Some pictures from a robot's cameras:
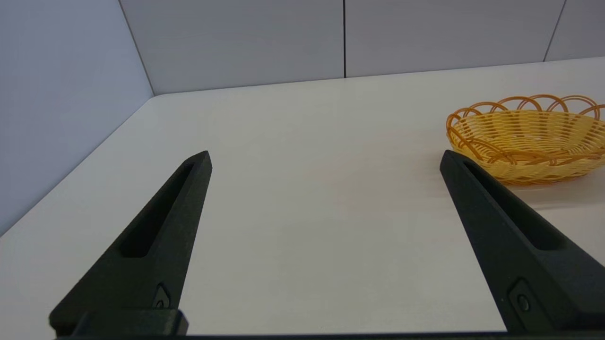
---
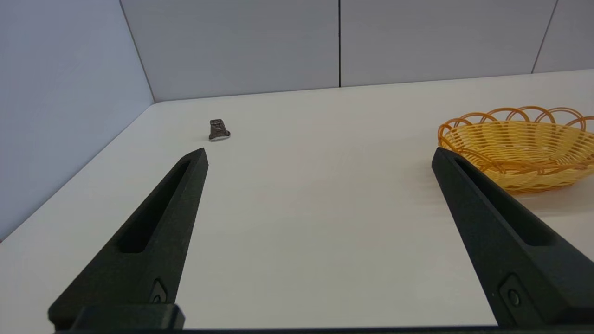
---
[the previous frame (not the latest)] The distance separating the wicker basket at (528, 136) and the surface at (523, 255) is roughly 13.6 inches.
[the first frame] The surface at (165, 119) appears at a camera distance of 20.9 inches.
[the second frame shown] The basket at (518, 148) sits 13.9 inches from the camera.
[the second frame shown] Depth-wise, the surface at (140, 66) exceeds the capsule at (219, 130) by 5.2 inches.
